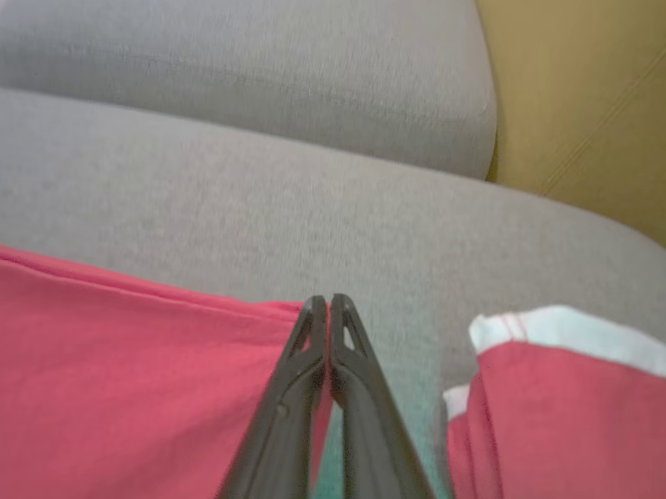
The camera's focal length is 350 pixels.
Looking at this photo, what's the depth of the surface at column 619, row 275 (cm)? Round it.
The range from the camera to the surface at column 619, row 275 is 22 cm.
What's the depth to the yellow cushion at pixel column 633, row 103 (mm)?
The yellow cushion at pixel column 633, row 103 appears at a camera distance of 275 mm.
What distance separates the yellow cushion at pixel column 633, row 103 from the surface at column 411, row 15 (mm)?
The surface at column 411, row 15 lies at a distance from the yellow cushion at pixel column 633, row 103 of about 243 mm.
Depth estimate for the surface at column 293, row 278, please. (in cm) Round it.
The depth of the surface at column 293, row 278 is 16 cm.
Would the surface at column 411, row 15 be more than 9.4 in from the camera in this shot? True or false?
True.
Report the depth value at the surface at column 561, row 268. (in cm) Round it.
From the lens, the surface at column 561, row 268 is about 21 cm away.
